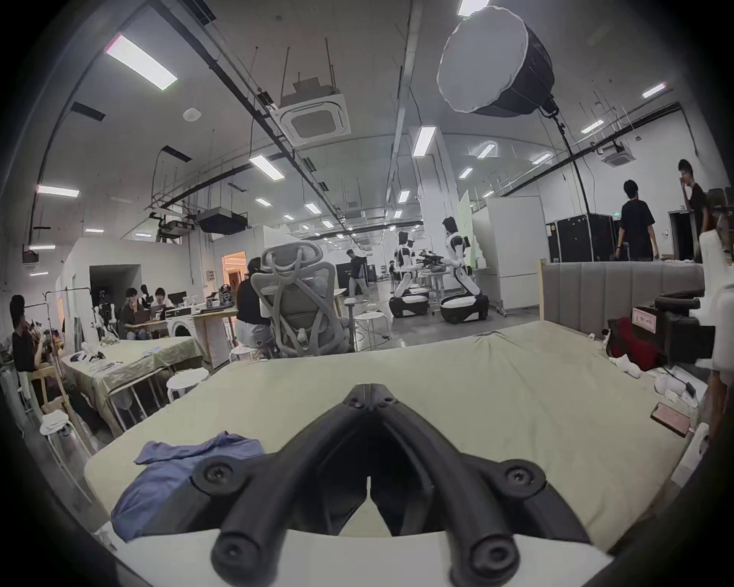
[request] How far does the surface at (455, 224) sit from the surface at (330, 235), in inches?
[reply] 209.8
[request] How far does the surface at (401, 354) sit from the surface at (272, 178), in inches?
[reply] 191.4
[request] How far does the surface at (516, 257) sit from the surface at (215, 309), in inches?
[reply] 156.4
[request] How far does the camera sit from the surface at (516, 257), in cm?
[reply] 273.2
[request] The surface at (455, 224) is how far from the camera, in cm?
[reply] 291.2
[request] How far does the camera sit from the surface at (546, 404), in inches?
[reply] 16.8
